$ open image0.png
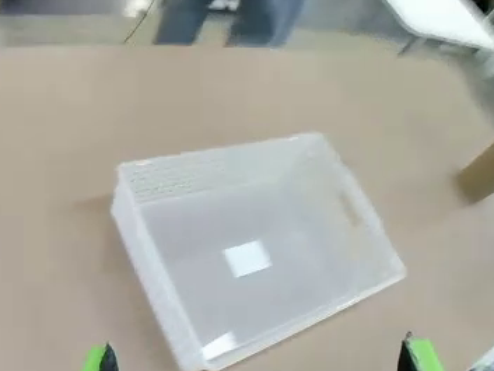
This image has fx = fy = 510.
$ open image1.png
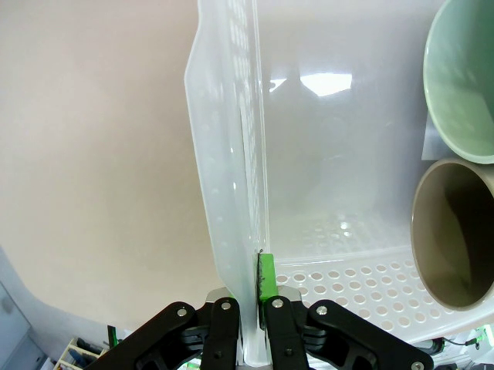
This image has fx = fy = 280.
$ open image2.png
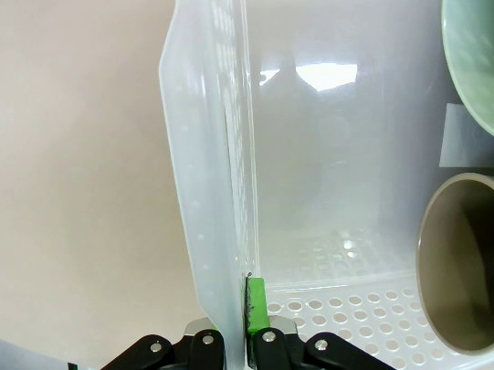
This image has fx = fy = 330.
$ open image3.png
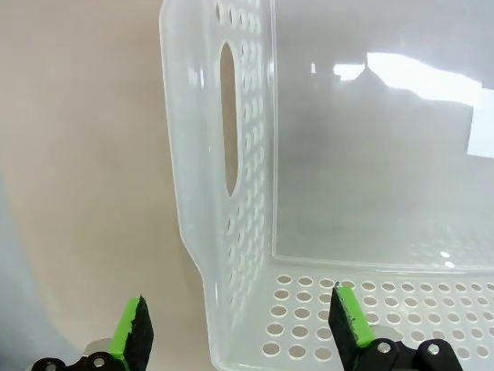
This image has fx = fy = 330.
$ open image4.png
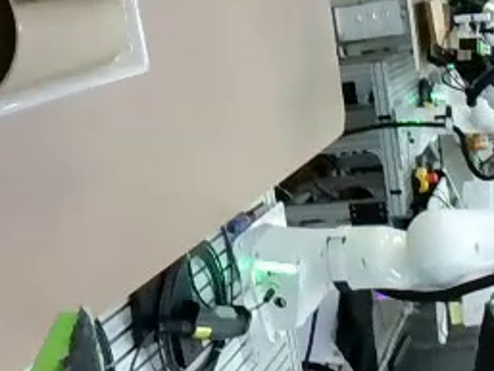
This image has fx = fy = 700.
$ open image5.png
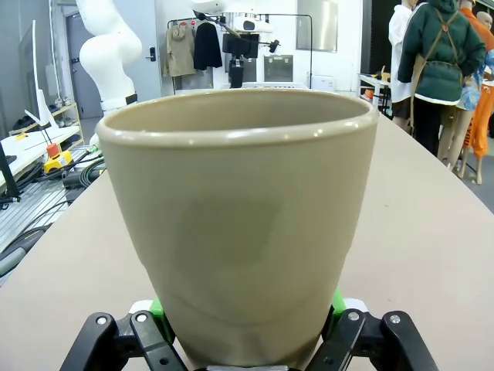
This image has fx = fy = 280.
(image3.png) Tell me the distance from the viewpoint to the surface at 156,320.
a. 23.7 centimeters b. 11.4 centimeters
a.
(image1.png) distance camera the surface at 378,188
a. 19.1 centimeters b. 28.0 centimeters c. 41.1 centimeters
a.
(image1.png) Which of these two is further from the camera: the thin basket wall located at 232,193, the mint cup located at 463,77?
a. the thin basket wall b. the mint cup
b.
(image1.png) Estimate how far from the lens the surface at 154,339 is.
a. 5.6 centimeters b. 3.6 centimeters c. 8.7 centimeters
c.
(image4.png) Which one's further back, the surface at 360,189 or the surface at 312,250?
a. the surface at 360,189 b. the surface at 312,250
a.
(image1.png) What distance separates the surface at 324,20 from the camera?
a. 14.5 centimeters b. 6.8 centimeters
a.
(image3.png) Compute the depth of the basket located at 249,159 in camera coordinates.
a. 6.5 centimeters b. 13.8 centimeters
b.
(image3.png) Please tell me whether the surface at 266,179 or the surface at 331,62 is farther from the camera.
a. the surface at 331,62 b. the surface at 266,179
b.
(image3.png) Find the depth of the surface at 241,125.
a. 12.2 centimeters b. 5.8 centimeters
a.
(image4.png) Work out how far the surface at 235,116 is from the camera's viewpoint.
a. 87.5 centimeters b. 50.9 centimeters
a.
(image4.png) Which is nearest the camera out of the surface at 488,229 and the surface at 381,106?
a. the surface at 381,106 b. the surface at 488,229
b.
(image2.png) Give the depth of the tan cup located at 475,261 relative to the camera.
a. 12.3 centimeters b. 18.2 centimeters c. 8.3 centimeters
b.
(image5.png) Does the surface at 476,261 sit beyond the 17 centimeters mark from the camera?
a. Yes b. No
a.
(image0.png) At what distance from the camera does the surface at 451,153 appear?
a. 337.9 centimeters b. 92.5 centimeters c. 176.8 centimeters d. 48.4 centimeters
b.
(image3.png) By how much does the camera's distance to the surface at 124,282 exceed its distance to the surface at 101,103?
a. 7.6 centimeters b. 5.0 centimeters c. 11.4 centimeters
b.
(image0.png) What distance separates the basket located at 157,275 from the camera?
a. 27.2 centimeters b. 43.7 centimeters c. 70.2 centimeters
b.
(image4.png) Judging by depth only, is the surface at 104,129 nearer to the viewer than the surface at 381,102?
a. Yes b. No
a.
